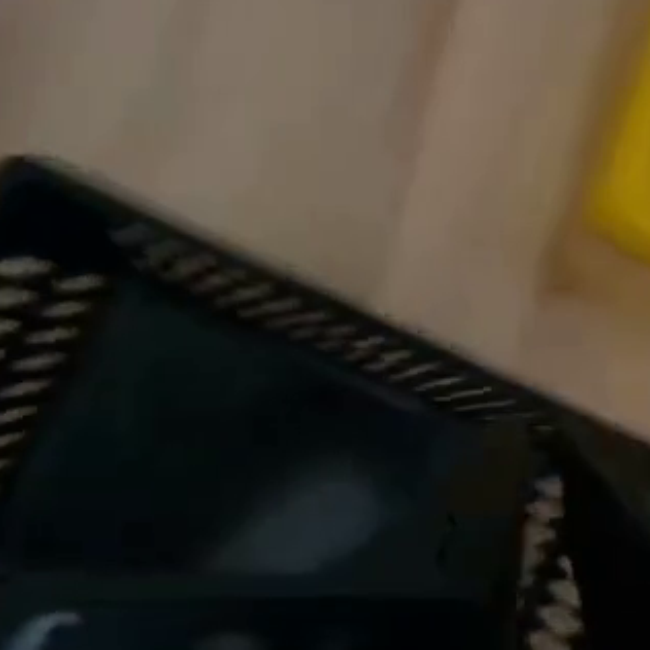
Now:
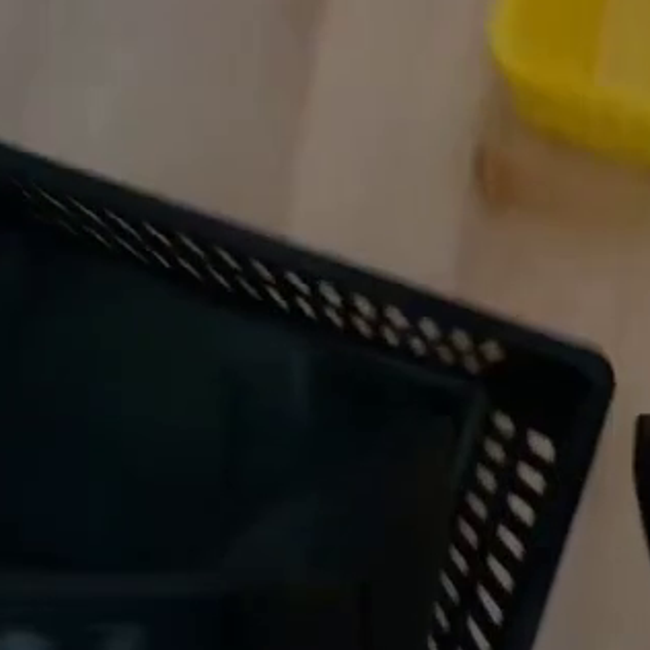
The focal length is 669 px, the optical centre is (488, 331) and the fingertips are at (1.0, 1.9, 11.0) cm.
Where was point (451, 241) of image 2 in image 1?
[517, 317]
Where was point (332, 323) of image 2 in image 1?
[433, 398]
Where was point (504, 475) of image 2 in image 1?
[558, 532]
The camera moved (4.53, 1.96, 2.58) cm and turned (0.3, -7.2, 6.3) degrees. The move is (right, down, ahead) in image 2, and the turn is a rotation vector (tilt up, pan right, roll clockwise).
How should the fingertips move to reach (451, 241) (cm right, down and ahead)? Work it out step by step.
Match in image 1: (517, 317)
Lens distortion: small
Corrected for the turn = (517, 317) rotated by (-0.3, 7.2, -6.3) degrees = (600, 313)
Disparity in x = 600 - 451 = 149 px
Pixels from centre = 600 - 488 = 112 px
Depth = (focal length * move right - pixels from centre * move ahead) / disparity = (669 * 4.53 - 112 * 2.58) / 149 = (3030.57 - 288.96) / 149 = 2741.61 / 149 = 18.4 cm
Right of the camera = (x - centre x) * depth / focal length = (451 - 488) * 18.4 / 669 = -1.0 cm
Down from the camera = (y - centre y) * depth / focal length = (241 - 331) * 18.4 / 669 = -2.5 cm
From the fingertips = (right, down, depth) - fingertips = (-1.0, -2.5, 18.4) - (1.0, 1.9, 11.0) = (-2.0, -4.4, 7.4) cm
Between the fingers? no
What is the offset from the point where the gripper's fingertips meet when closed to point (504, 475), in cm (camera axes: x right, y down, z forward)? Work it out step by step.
Match in image 1: (558, 532)
Lens distortion: small
Corrected for the turn = (558, 532) rotated by (-0.3, 7.2, -6.3) degrees = (667, 527)
Disparity in x = 667 - 504 = 163 px
Pixels from centre = 667 - 488 = 179 px
Depth = (focal length * move right - pixels from centre * move ahead) / disparity = (669 * 4.53 - 179 * 2.58) / 163 = (3030.57 - 461.82) / 163 = 2568.75 / 163 = 15.8 cm
Right of the camera = (x - centre x) * depth / focal length = (504 - 488) * 15.8 / 669 = 0.4 cm
Down from the camera = (y - centre y) * depth / focal length = (475 - 331) * 15.8 / 669 = 3.4 cm
From the fingertips = (right, down, depth) - fingertips = (0.4, 3.4, 15.8) - (1.0, 1.9, 11.0) = (-0.6, 1.5, 4.8) cm
Between the fingers? no
